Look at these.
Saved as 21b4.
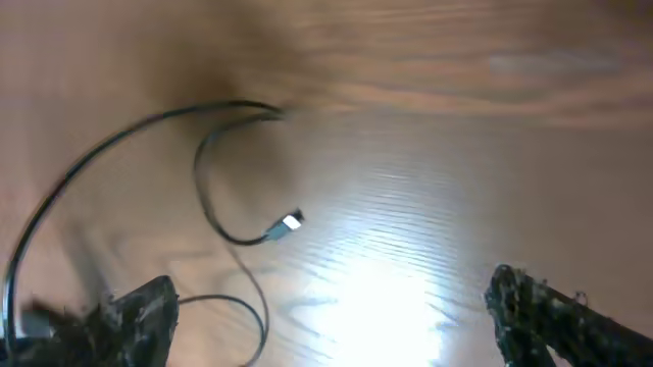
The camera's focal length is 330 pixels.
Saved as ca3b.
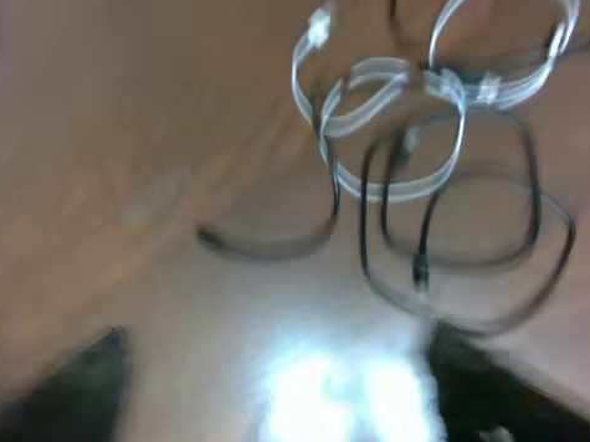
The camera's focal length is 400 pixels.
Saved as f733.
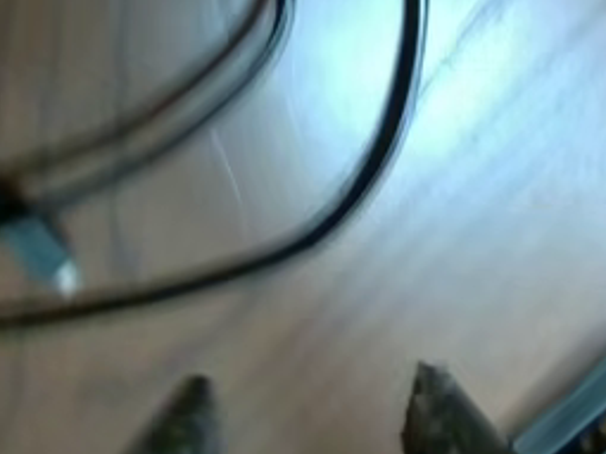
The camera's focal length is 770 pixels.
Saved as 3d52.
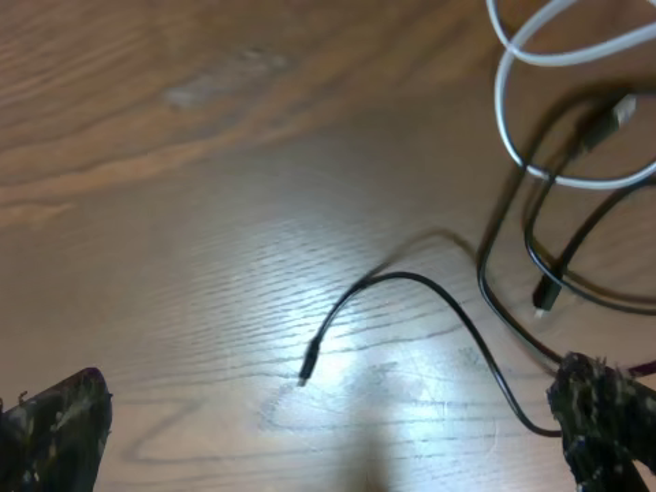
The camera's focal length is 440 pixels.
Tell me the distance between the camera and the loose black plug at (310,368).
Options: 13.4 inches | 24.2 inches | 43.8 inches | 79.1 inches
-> 13.4 inches
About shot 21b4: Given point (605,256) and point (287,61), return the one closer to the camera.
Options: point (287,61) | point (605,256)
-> point (605,256)
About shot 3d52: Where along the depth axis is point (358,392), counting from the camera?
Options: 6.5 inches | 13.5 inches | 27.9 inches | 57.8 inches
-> 13.5 inches
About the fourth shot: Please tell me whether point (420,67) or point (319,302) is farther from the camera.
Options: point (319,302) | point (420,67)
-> point (319,302)
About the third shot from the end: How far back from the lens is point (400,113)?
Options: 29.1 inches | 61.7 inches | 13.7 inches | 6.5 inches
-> 13.7 inches
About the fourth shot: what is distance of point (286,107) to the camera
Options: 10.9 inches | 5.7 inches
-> 10.9 inches
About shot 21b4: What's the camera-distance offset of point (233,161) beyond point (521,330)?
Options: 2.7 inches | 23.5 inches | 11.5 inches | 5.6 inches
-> 11.5 inches
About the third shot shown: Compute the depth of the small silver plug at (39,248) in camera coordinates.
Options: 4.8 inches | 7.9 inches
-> 7.9 inches
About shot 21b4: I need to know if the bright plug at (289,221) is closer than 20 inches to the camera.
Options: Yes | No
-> Yes
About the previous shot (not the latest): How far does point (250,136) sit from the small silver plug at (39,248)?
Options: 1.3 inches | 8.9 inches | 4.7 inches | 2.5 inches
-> 2.5 inches
